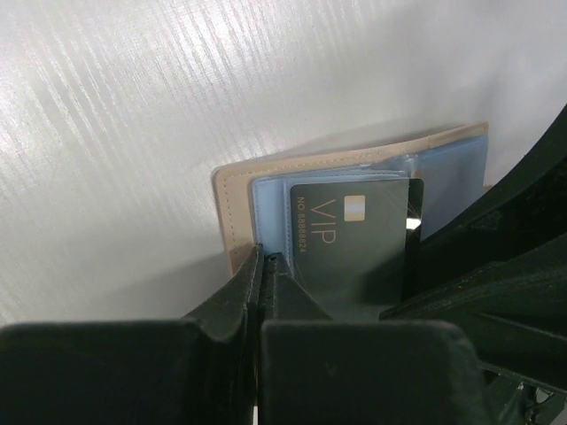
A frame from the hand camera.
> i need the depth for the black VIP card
14.2 centimetres.
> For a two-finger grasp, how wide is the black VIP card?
5.3 centimetres.
